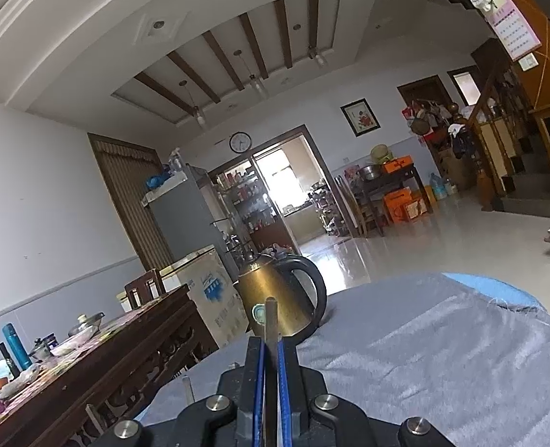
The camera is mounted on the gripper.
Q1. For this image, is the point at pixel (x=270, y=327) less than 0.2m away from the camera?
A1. yes

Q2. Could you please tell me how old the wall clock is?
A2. I'm afraid the photo can't show how old the clock is.

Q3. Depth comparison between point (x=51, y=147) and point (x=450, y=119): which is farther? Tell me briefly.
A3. That would be point (x=450, y=119).

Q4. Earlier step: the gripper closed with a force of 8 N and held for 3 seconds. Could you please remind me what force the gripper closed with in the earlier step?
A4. A force of 8 N.

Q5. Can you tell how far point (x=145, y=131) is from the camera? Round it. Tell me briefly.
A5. About 3.7m from the camera.

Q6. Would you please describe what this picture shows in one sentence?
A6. A tilted view from a robot's wrist or hand-held gripper shows a room with a gold kettle with a black handle on a grey-covered surface, with a clock, a framed picture and household items in the background.

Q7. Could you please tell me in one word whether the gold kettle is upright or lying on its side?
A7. Upright

